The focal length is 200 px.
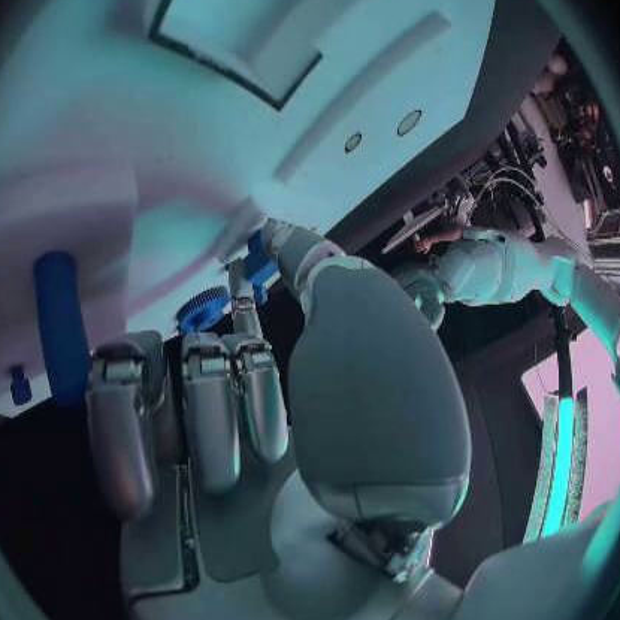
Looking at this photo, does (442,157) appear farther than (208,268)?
Yes

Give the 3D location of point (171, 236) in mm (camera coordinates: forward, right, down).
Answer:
(90, -74, -32)

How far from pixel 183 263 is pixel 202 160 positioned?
0.234 ft

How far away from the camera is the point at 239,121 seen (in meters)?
0.063

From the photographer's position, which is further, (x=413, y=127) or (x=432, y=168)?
(x=432, y=168)

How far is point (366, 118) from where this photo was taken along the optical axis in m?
0.090

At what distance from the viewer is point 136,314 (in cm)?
12.4

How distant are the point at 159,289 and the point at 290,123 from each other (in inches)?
4.90

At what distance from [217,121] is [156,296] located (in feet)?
0.390

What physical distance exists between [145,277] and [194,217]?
4.7 centimetres

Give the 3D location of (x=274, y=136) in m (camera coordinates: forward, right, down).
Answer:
(0.080, -0.015, -0.065)

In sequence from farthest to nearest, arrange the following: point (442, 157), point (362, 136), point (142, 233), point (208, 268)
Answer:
point (442, 157) > point (208, 268) > point (362, 136) > point (142, 233)

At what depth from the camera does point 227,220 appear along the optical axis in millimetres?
114

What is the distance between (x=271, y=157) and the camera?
9.1cm

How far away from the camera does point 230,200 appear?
0.100 metres

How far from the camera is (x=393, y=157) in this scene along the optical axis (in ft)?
0.525

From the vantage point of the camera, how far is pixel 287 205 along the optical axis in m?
0.138

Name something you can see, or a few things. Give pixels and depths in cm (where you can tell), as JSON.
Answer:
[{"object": "gear", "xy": [203, 310], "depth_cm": 18.4}, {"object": "blue peg", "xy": [62, 324]}]
